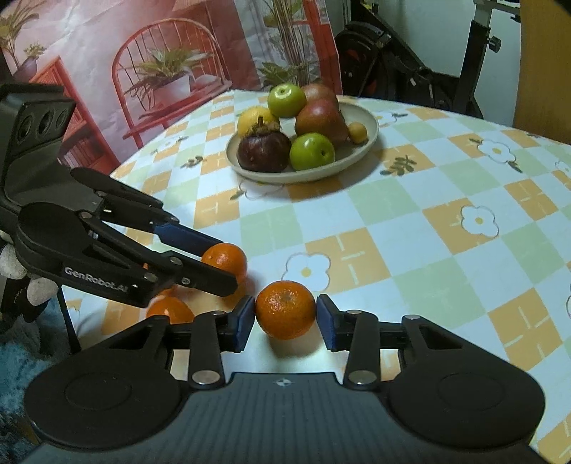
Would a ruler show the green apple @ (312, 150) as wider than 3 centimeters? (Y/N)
Y
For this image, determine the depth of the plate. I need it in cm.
33.4 centimeters
